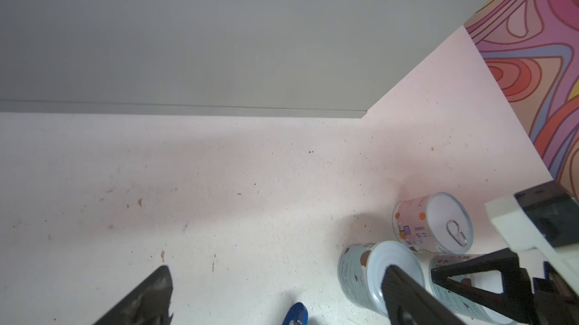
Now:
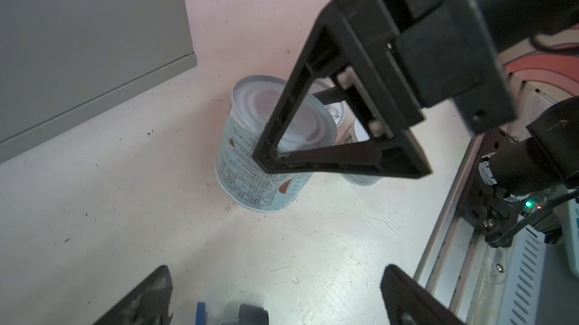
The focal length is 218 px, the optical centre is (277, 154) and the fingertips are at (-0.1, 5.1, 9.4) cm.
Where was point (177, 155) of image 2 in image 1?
[321, 181]
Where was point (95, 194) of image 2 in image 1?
[264, 174]
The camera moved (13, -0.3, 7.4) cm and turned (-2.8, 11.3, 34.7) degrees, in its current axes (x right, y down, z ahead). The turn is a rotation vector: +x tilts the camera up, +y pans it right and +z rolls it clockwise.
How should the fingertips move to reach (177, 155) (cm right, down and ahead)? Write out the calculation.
Same point in image 1: (321, 181)
Lens distortion: small
With the camera's turn undone = (321, 181) rotated by (2.8, -11.3, -34.7) degrees = (284, 154)
Shift in x = 284 - 177 = 107 px
Pixels from centre = 284 - 277 = 7 px
Depth = (focal length · move right - pixels from centre · move ahead) / shift = (218 · 13 - 7 · 7.4) / 107 = (2834 - 51.8) / 107 = 2782.2 / 107 = 26.0 cm
Right of the camera = (x - centre x) · depth / focal length = (177 - 277) · 26.0 / 218 = -11.9 cm
Down from the camera = (y - centre y) · depth / focal length = (155 - 154) · 26.0 / 218 = 0.1 cm
Offset = (right, down, depth) - fingertips = (-11.9, 0.1, 26.0) - (-0.1, 5.1, 9.4) = (-11.8, -5.0, 16.6) cm
Between the fingers? no
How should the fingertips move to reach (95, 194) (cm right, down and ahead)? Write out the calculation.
Same point in image 1: (264, 174)
Lens distortion: small
With the camera's turn undone = (264, 174) rotated by (2.8, -11.3, -34.7) degrees = (234, 181)
Shift in x = 234 - 95 = 139 px
Pixels from centre = 234 - 277 = -43 px
Depth = (focal length · move right - pixels from centre · move ahead) / shift = (218 · 13 - (-43) · 7.4) / 139 = (2834 - (-318.2)) / 139 = 3152.2 / 139 = 22.7 cm
Right of the camera ≈ -19.0 cm
Down from the camera ≈ 3.9 cm
Offset = (right, down, depth) - fingertips = (-19.0, 3.9, 22.7) - (-0.1, 5.1, 9.4) = (-18.9, -1.2, 13.3) cm
Between the fingers? no
